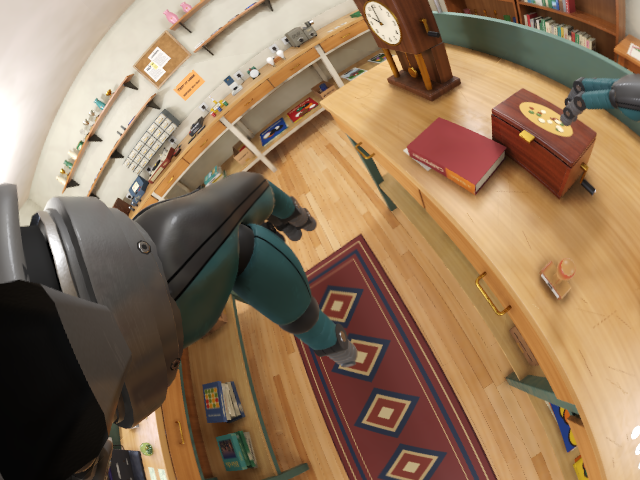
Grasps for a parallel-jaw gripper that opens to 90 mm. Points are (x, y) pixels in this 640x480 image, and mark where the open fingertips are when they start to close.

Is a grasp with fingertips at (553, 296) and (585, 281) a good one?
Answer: No

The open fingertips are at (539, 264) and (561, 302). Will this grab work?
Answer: No

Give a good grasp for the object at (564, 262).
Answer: [[552, 260], [571, 286]]

